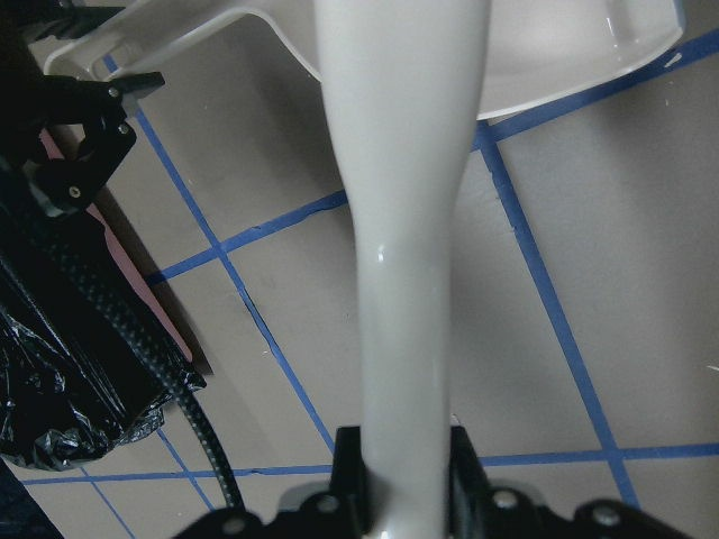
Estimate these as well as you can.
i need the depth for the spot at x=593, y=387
34.3 cm from the camera.
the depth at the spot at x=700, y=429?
About 32.5 cm.
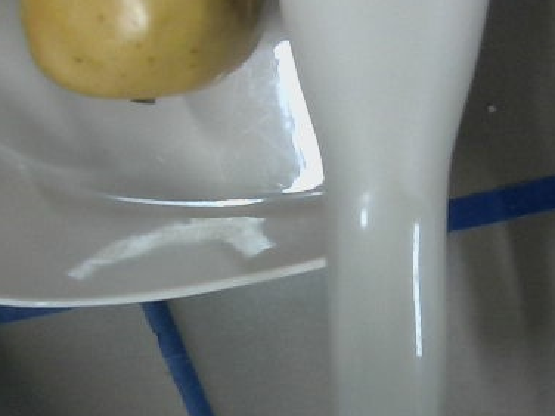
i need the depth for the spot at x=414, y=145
11.5 cm from the camera.
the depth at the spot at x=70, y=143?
About 21.8 cm.
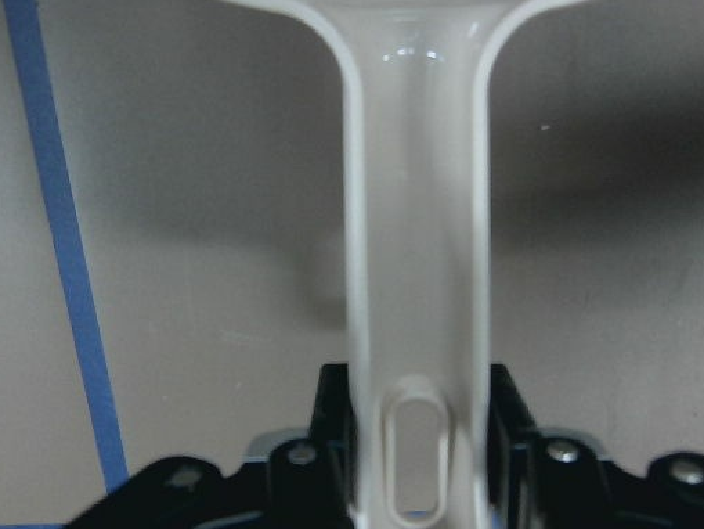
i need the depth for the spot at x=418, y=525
14.8 cm from the camera.
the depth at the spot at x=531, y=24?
About 19.1 cm.
